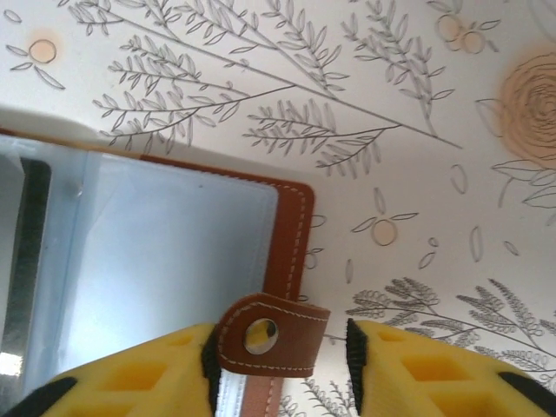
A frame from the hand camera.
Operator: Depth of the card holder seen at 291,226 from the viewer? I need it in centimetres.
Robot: The camera is 11.2 centimetres from the card holder seen at 291,226.
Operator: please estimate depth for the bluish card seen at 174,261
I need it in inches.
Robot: Looks like 4.2 inches.
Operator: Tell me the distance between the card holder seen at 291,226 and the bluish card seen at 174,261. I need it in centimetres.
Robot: About 3.9 centimetres.
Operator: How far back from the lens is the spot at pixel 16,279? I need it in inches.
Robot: Depth: 3.9 inches.
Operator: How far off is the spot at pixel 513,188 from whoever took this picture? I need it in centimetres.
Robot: Its depth is about 12.4 centimetres.
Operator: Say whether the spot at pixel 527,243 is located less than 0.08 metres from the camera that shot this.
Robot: No
